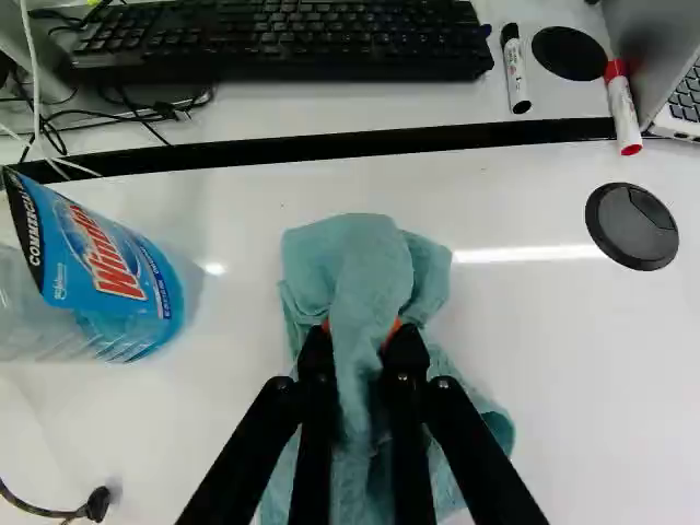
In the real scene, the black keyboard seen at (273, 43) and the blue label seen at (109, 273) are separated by 25.8 cm, point to point.
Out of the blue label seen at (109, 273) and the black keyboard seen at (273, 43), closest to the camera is the blue label.
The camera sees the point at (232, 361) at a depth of 20.8 cm.
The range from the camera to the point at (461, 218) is 24.2 cm.
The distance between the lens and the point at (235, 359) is 20.9 cm.
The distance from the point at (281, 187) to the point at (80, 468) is 27.4 cm.
